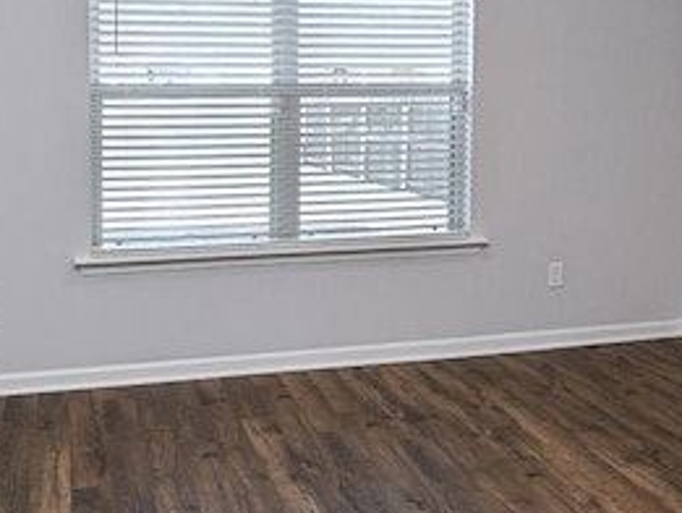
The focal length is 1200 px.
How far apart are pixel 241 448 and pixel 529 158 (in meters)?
2.15

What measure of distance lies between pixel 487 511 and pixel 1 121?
258cm

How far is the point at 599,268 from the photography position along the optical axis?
586cm

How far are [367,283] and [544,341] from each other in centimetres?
97

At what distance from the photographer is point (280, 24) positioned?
5246mm

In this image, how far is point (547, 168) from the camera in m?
5.70

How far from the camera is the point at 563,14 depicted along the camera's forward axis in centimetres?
561

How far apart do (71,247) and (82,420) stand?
785 mm

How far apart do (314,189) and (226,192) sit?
41 centimetres

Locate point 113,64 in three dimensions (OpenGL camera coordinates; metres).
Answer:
(-0.95, 0.80, -5.05)

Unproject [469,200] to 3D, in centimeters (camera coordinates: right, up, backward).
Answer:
(60, 26, -561)

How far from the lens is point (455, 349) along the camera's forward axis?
5.68m

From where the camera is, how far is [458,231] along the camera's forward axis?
5.64 meters

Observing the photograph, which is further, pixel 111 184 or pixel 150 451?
pixel 111 184

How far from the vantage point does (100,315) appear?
5171 mm

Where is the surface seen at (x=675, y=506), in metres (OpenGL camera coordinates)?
(1.06, -0.79, -3.76)

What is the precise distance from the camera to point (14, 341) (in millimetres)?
5077

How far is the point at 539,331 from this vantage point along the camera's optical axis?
5.82 m

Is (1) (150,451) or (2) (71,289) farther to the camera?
(2) (71,289)

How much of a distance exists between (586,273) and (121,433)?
97.9 inches
